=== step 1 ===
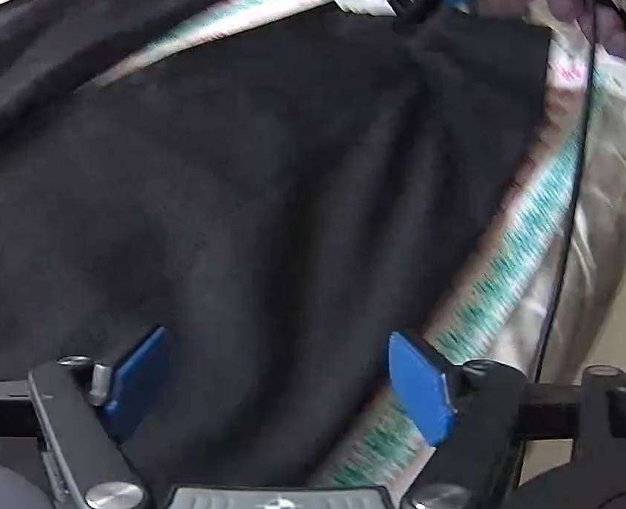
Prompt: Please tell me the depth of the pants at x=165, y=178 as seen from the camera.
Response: 248 millimetres

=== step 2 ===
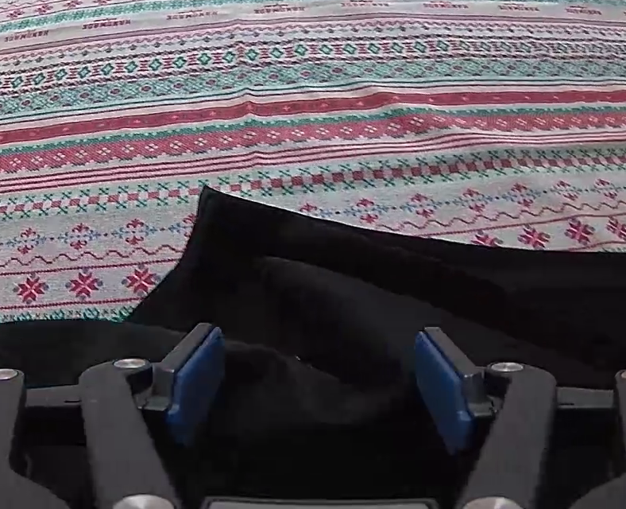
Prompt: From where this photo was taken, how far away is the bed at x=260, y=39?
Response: 402 millimetres

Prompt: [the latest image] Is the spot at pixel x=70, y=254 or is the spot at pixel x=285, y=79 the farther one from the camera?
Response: the spot at pixel x=285, y=79

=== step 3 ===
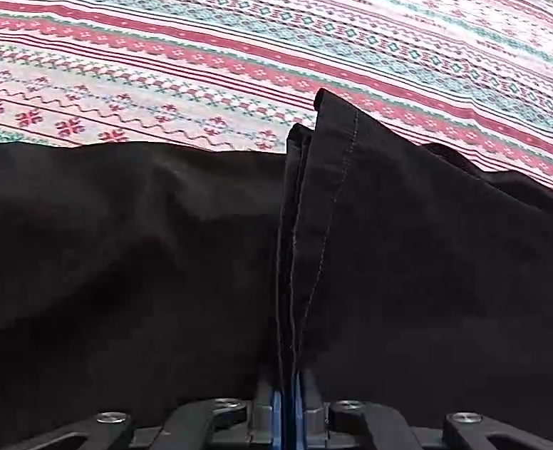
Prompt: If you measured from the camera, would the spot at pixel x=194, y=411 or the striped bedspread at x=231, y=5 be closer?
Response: the spot at pixel x=194, y=411

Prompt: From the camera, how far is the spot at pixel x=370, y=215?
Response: 210 millimetres

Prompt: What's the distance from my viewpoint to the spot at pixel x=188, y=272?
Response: 195 millimetres

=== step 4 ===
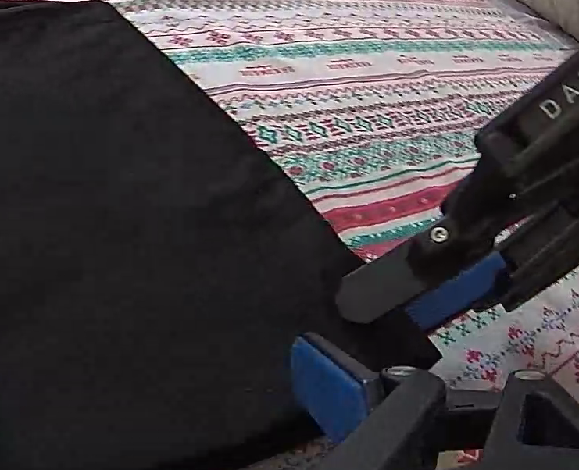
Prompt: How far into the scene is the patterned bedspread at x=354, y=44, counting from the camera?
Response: 429 millimetres

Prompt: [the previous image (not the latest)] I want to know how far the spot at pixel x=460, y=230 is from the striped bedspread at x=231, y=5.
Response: 271 millimetres

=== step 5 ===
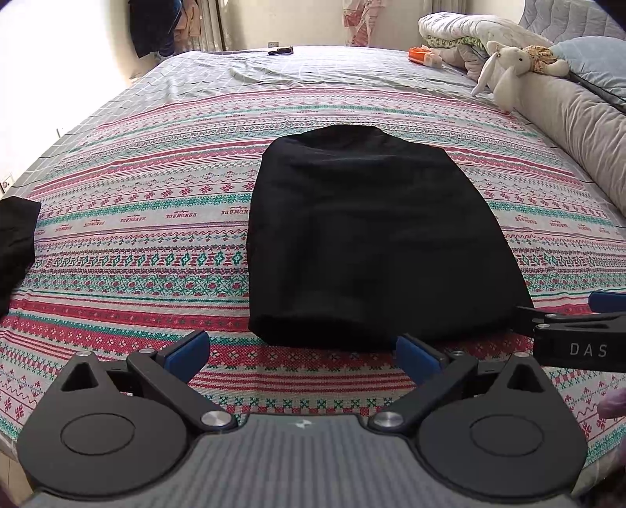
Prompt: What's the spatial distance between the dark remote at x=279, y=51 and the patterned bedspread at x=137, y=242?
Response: 1188 millimetres

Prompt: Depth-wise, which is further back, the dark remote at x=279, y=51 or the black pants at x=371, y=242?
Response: the dark remote

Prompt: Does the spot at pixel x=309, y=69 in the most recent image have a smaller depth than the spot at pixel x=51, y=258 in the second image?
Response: nope

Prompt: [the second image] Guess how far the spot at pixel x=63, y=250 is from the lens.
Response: 273 millimetres

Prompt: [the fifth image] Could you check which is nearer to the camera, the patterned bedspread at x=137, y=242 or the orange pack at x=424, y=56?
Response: the patterned bedspread

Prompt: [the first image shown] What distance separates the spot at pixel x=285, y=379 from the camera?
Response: 176 millimetres

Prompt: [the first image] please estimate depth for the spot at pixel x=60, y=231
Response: 218 millimetres

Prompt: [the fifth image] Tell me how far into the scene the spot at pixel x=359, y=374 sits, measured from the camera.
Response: 184 millimetres

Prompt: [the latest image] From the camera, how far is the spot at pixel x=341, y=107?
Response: 500 millimetres

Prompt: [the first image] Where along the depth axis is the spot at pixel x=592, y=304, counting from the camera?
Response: 226 millimetres

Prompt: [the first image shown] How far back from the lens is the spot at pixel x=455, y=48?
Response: 369 millimetres

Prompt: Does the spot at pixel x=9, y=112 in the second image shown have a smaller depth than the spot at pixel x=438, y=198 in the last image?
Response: nope

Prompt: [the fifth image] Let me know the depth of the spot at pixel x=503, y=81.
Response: 511 millimetres

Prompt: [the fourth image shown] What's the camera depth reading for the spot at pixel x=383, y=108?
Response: 363 millimetres

